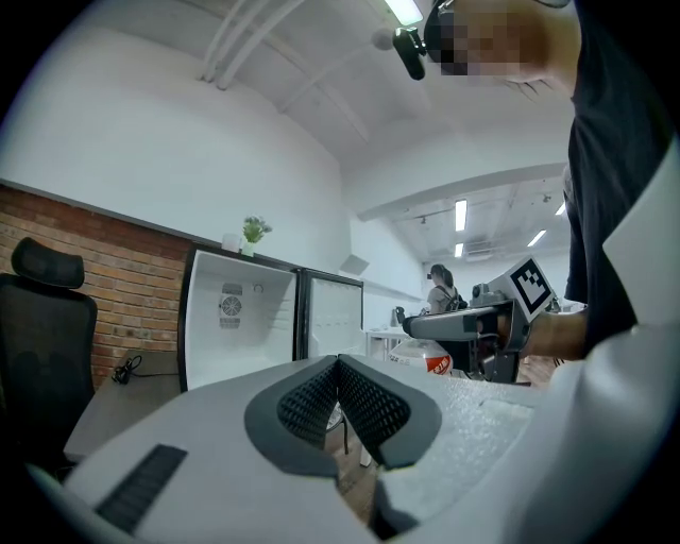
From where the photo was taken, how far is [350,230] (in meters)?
1.635

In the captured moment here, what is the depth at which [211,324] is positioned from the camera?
21.31 inches

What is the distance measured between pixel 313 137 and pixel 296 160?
2.113 ft

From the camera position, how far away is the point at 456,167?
1.159m

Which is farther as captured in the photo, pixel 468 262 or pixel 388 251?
pixel 468 262

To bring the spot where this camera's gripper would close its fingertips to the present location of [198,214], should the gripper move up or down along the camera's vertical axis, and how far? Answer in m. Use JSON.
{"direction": "up", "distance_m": 0.405}

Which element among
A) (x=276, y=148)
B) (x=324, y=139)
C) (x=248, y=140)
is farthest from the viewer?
(x=324, y=139)

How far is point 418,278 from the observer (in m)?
4.759

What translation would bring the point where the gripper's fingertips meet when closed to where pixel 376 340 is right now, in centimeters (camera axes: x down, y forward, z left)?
(104.8, 233.3, -58.0)

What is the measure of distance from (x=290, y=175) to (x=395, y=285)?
8.815ft

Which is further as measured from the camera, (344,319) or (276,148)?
(276,148)

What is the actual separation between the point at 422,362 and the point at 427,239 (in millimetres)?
4840

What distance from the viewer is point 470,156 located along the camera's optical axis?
1.075m

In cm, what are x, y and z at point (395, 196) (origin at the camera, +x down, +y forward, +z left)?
(-79.2, 152.1, -57.5)

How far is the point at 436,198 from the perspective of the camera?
1.425m

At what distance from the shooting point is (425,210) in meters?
3.016

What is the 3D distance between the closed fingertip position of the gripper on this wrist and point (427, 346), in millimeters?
128

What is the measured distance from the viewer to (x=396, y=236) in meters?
3.567

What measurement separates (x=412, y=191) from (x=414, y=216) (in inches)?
81.22

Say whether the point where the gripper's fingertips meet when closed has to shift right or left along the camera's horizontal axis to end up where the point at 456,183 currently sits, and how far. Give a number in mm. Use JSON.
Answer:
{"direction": "right", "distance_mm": 1067}

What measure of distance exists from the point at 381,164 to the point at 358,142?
20.87 inches

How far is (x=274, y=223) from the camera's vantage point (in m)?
1.188

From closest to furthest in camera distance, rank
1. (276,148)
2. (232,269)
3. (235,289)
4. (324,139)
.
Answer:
(232,269), (235,289), (276,148), (324,139)

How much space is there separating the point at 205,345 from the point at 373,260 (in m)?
2.304

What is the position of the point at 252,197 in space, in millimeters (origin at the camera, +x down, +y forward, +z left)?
(-564, 1048, 655)

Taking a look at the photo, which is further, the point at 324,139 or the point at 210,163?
the point at 324,139

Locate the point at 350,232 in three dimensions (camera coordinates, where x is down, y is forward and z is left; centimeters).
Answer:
(-41.8, 163.1, -10.3)
